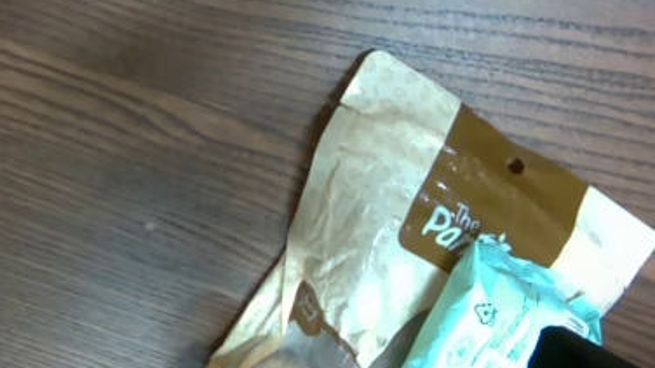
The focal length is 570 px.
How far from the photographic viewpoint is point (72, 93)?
0.234 metres

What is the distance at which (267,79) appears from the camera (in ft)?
0.786

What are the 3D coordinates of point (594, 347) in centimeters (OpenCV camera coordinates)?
(3.8, 2.4, 8.9)

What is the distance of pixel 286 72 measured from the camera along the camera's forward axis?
24.0 cm

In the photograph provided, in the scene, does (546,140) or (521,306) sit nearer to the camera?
(521,306)

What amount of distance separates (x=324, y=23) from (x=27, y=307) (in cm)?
19.4

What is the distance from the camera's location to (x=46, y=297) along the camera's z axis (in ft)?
0.852

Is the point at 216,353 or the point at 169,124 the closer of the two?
the point at 169,124

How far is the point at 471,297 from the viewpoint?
22.1 cm

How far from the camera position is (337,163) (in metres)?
0.228

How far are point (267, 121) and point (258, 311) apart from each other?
0.087 meters

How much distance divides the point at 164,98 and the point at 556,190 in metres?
0.172

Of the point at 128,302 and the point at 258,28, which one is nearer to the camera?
the point at 258,28

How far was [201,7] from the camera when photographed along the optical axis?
229mm

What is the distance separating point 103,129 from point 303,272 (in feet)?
0.353

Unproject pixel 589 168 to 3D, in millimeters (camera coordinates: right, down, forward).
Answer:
(112, -7, 262)

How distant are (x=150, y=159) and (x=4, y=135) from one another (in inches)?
2.66

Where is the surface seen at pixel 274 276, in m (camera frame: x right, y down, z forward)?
(-0.025, 0.042, 0.260)

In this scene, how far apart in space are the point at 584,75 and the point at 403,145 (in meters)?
0.086

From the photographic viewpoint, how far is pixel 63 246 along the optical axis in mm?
253

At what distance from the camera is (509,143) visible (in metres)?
0.250
